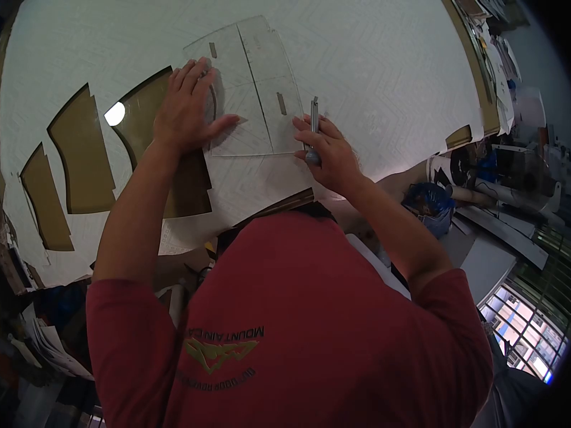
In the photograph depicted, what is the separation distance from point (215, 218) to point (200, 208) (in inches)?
1.29

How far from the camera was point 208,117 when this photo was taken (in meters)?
0.330

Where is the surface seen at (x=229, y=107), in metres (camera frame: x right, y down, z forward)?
(-0.091, -0.180, 0.328)

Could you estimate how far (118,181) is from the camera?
12.58 inches

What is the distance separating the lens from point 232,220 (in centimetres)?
38.3

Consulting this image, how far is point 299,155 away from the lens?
1.229ft

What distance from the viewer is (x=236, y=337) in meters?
0.184

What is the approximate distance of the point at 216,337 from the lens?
18.4 centimetres

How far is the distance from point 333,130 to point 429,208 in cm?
152.2

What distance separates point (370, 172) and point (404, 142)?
0.381ft

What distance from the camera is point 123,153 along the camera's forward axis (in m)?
0.308

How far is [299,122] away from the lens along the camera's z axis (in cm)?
34.6

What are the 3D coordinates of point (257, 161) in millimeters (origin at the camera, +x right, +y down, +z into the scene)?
(-48, -91, 369)

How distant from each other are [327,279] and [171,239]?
297 mm

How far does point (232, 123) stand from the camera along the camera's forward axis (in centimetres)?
33.4

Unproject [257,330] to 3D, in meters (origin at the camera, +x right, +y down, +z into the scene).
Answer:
(-0.024, 0.110, 0.186)
